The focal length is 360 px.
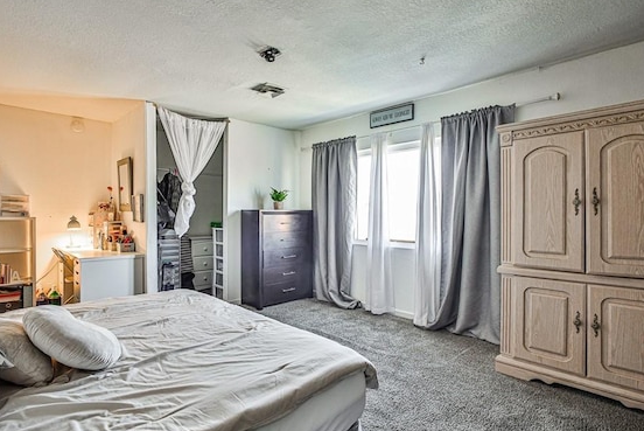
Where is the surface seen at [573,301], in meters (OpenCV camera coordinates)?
(1.69, 0.58, 2.46)

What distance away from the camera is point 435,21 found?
239 cm

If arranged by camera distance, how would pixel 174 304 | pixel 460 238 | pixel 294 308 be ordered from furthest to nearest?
1. pixel 294 308
2. pixel 460 238
3. pixel 174 304

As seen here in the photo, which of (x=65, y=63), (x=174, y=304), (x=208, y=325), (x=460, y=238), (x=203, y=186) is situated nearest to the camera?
(x=208, y=325)

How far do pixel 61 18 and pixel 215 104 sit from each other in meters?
1.94

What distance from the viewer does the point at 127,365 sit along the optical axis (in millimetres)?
1499

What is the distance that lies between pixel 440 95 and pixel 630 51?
1.53 m

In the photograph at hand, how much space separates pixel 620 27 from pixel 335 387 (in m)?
2.98

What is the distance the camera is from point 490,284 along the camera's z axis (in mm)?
3415

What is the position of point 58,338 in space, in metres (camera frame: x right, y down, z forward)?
(-1.06, 0.49, 1.42)

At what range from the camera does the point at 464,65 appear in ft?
10.2

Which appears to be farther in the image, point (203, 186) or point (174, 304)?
point (203, 186)

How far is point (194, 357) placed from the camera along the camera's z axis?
158 centimetres

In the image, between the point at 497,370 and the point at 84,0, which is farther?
the point at 497,370

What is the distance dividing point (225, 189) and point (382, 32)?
2.99 m

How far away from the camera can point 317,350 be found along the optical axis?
164 centimetres

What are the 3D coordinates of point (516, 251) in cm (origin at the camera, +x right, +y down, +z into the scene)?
(145, 27, 273)

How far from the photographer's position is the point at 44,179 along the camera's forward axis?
433 cm

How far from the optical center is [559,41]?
2696 millimetres

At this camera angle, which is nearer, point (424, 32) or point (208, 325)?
point (208, 325)

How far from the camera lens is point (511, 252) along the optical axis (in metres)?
2.76

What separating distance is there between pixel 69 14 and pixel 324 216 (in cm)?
344

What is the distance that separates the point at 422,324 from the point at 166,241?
134 inches
